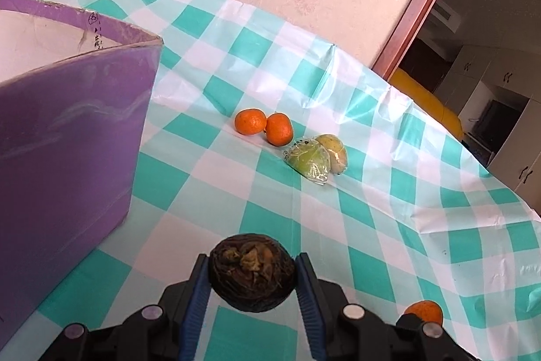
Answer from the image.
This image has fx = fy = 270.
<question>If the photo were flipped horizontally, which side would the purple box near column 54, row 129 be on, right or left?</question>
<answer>right</answer>
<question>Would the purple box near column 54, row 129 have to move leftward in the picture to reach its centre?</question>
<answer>no</answer>
